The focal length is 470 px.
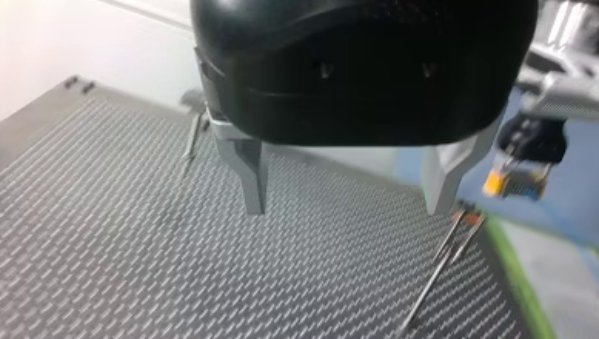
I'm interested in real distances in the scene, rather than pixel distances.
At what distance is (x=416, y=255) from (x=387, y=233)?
0.189ft

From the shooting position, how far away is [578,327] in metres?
0.701

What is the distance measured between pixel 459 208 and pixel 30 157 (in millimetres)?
738

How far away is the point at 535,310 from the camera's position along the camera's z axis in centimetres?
69.4

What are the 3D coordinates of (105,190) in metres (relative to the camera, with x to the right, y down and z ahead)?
(-0.252, 0.027, 0.615)

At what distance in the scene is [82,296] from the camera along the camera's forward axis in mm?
461

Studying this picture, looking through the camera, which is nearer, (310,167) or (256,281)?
(256,281)

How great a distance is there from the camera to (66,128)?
71.0cm

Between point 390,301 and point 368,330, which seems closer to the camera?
point 368,330

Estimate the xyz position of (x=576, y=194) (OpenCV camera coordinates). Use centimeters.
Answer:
(67.3, 6.2, 112.4)

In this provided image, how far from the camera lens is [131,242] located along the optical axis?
1.798 ft

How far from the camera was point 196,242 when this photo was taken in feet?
1.912

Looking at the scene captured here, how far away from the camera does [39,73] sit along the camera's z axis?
1.309m

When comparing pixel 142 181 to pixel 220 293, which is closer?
pixel 220 293

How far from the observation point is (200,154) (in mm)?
775

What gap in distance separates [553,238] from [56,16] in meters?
1.297

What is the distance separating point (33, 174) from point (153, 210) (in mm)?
151

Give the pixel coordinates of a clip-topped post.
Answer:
[441,261]
